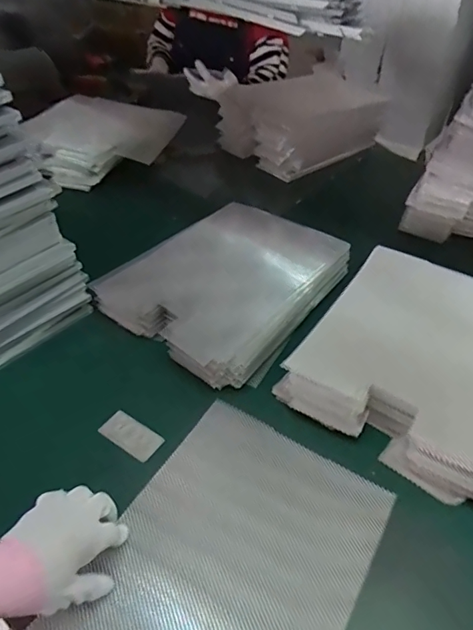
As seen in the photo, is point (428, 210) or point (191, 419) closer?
point (191, 419)

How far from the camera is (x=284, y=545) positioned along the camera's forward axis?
0.489 m

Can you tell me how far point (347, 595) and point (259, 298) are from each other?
1.275ft

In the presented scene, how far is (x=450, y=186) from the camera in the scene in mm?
863

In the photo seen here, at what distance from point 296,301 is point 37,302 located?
0.372 metres

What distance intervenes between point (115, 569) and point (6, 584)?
11.9cm

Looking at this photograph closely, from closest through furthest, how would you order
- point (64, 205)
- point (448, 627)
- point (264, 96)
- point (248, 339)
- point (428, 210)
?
point (448, 627) < point (248, 339) < point (428, 210) < point (64, 205) < point (264, 96)

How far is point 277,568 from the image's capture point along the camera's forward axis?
47.4 cm

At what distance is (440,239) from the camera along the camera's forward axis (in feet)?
3.044

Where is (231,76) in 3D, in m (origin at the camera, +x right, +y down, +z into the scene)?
(-0.013, -0.613, 1.193)

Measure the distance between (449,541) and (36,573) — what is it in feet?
1.318

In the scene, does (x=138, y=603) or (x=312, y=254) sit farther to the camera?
(x=312, y=254)

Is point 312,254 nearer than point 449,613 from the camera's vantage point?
No

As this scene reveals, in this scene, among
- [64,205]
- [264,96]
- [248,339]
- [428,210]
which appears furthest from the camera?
[264,96]

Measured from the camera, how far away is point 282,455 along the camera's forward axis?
0.562 meters

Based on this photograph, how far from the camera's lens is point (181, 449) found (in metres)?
0.570

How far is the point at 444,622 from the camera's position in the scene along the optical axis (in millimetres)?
434

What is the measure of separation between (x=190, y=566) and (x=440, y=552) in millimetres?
258

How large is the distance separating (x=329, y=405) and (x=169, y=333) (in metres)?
0.234

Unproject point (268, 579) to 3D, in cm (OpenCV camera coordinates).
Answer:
(3.3, 26.7, 46.7)

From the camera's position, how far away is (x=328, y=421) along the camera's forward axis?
582mm

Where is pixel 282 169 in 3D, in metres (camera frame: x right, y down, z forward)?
(0.105, -0.331, 1.054)

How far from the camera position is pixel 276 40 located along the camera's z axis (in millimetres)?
1360
